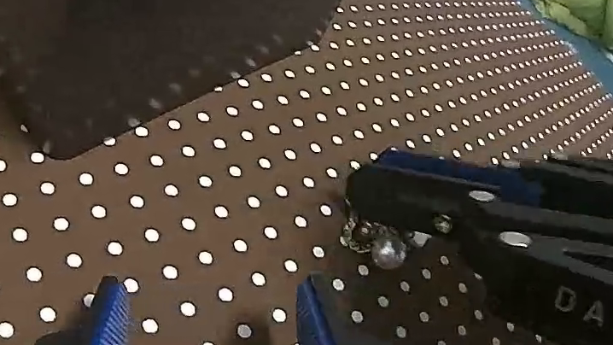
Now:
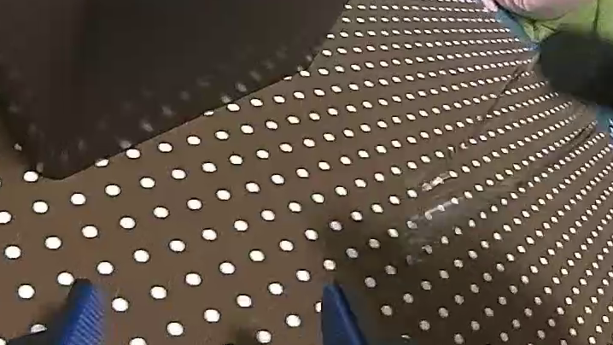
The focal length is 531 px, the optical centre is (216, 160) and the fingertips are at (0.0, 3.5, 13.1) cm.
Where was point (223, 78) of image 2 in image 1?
[231, 53]
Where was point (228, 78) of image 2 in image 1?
[236, 54]
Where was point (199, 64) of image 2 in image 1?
[206, 39]
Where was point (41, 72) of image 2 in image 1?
[45, 50]
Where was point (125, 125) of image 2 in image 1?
[132, 102]
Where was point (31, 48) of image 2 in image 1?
[34, 26]
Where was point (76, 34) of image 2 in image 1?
[80, 9]
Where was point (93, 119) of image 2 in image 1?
[100, 97]
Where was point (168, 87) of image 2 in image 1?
[176, 63]
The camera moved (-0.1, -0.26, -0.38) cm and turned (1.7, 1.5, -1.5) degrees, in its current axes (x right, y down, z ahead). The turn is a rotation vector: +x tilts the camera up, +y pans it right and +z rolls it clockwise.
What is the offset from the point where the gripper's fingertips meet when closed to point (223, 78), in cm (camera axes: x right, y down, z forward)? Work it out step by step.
In image 1: (231, 53)
Lens distortion: small
Without the rotation = (231, 53) rotated by (-1.7, -1.5, 1.5) degrees = (220, 70)
Disparity in y = 70 - 78 = -8 px, too small to triangulate
Depth ≈ 18.5 cm
Right of the camera = (x - centre x) * depth / focal length = (223 - 216) * 18.5 / 531 = 0.2 cm
Down from the camera = (y - centre y) * depth / focal length = (78 - 160) * 18.5 / 531 = -2.9 cm
Offset = (right, down, depth) - fingertips = (0.2, -2.9, 18.5) - (0.0, 3.5, 13.1) = (0.2, -6.4, 5.4) cm
Between the fingers? no
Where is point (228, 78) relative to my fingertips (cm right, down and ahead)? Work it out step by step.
In image 1: (236, 54)
Lens distortion: small
Without the rotation = (236, 54) rotated by (-1.7, -1.5, 1.5) degrees = (225, 71)
Disparity in y = 71 - 78 = -7 px, too small to triangulate
Depth ≈ 18.8 cm
Right of the camera = (x - centre x) * depth / focal length = (228 - 216) * 18.8 / 531 = 0.4 cm
Down from the camera = (y - centre y) * depth / focal length = (78 - 160) * 18.8 / 531 = -2.9 cm
Offset = (right, down, depth) - fingertips = (0.4, -2.9, 18.8) - (0.0, 3.5, 13.1) = (0.4, -6.4, 5.7) cm
Between the fingers? no
